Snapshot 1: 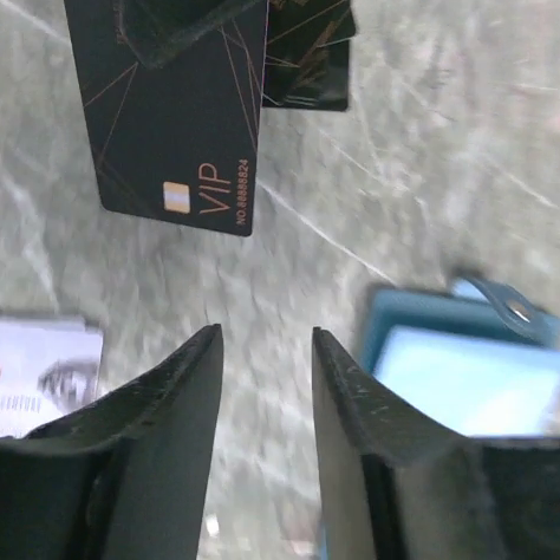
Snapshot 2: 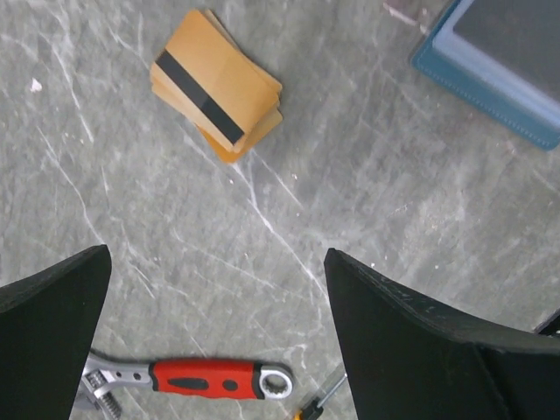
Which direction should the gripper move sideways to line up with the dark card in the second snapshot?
right
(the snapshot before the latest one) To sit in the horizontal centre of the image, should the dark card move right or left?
right
